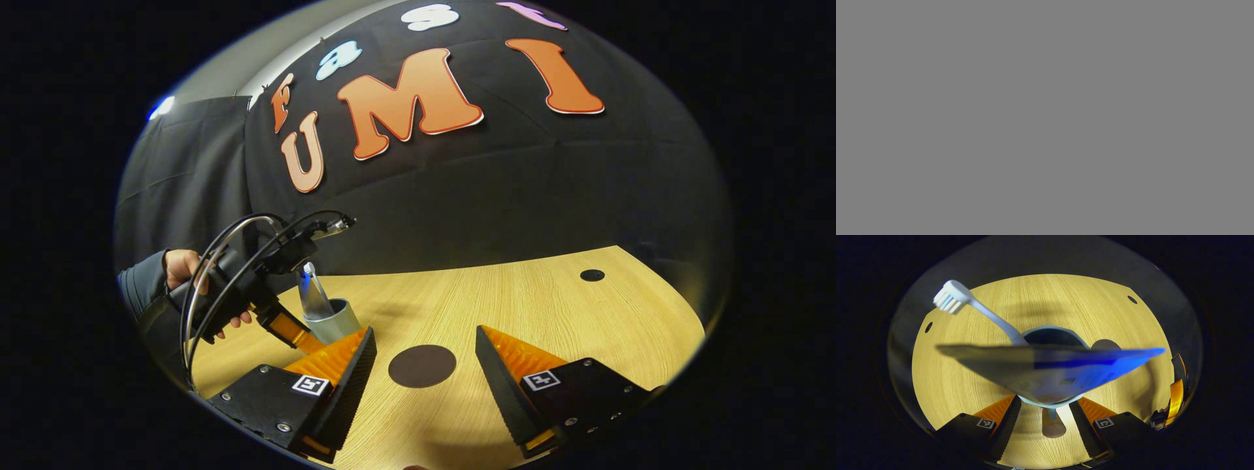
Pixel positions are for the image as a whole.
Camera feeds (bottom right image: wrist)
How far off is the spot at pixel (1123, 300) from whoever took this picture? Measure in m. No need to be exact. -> 0.31 metres
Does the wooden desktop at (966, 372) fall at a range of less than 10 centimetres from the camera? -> no
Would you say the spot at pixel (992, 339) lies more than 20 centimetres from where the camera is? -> yes
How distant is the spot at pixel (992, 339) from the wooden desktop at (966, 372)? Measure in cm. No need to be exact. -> 13 centimetres
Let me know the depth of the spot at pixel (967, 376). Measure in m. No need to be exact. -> 0.23 metres
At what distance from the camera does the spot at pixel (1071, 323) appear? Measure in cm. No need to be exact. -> 27 centimetres
